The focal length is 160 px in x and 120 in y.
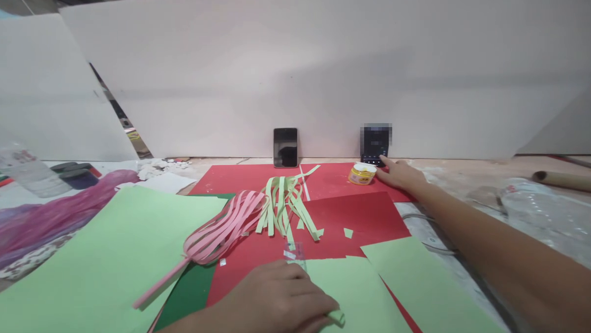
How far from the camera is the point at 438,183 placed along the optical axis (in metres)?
0.455

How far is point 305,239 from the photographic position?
0.902ft

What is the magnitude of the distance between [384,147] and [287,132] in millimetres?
296

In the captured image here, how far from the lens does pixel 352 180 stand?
1.423ft

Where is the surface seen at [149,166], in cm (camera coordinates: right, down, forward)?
(-45.9, 0.1, 43.6)

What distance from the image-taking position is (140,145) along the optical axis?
1.605 ft

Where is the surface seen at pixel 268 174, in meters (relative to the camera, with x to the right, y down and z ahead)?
(-0.084, 0.031, 0.469)

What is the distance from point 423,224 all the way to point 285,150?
37.5cm

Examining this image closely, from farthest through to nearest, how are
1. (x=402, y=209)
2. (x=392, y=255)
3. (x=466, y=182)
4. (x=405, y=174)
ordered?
1. (x=466, y=182)
2. (x=405, y=174)
3. (x=402, y=209)
4. (x=392, y=255)

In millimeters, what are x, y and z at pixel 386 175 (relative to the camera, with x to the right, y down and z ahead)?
(229, 31, 433)

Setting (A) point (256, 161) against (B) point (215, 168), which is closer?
(B) point (215, 168)

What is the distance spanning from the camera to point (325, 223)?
296 millimetres

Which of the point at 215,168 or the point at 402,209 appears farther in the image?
the point at 215,168

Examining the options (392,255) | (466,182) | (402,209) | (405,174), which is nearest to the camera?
(392,255)

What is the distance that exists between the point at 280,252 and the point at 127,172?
1.524ft

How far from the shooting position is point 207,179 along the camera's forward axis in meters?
0.426

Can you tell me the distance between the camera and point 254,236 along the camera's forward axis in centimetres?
27.1

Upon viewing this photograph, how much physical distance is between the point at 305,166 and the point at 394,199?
25.2 centimetres

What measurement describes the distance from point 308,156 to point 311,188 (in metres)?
0.208

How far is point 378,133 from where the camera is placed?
0.495 m

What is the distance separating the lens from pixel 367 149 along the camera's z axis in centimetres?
50.7

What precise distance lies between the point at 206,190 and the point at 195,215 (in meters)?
0.103

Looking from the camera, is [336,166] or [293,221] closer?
[293,221]
